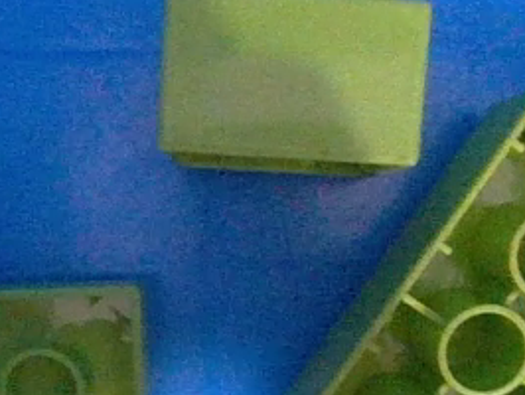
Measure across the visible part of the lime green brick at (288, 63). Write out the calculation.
Real size ≈ 3.1 cm
Opposite edges: (165, 56), (425, 72)
Size in pixels = √((425 − 165)² + (72 − 56)²) = 260 px
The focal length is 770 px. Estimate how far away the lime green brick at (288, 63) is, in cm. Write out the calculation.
Depth = focal length × real size / size in pixels = 770 × 3.1 / 260 = 9.2 cm
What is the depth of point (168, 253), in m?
0.12
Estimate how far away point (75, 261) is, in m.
0.13
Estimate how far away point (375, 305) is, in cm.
11.0
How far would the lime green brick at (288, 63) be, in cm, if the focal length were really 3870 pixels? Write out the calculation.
Depth = focal length × real size / size in pixels = 3870 × 3.1 / 260 = 46.1 cm
